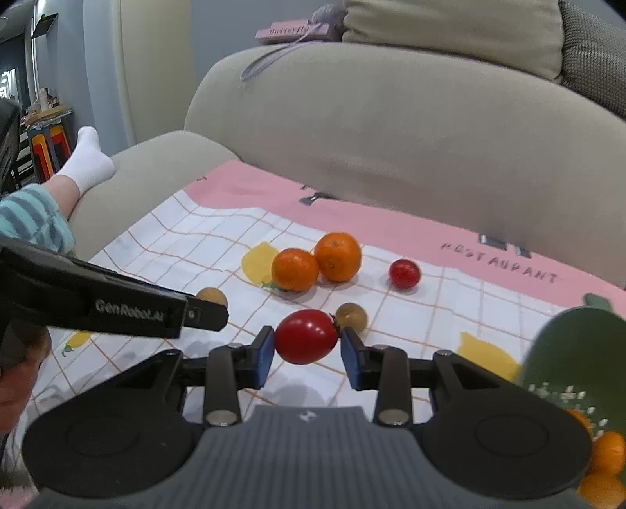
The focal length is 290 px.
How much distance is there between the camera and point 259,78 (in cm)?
48.4

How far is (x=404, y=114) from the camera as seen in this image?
382 millimetres

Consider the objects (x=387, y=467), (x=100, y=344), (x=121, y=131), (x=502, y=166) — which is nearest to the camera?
(x=387, y=467)

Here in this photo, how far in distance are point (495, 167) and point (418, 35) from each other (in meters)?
0.261

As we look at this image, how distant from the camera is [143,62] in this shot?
1225mm

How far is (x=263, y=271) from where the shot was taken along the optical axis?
0.980 ft

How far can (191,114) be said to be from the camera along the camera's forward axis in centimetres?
59.7

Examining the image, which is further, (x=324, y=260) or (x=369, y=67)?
(x=369, y=67)

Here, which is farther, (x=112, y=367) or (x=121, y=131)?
(x=121, y=131)

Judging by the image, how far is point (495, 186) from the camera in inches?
13.50

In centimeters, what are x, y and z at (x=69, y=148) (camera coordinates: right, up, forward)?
(-163.9, 79.2, 137.8)

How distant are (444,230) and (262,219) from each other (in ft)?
0.805

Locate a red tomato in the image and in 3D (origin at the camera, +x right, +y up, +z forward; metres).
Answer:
[306,336], at (-0.001, -0.033, 0.130)

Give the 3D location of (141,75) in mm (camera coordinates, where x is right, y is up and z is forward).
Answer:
(-1025, 1149, 1292)

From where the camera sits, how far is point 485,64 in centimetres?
31.9

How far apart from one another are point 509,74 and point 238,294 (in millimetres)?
498

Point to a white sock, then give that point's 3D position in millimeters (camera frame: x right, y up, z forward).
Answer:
(88, 161), at (-391, 182, 386)

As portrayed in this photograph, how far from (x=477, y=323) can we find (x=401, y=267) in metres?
0.092

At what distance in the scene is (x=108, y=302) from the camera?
0.076 meters

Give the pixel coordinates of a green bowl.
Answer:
[575,352]
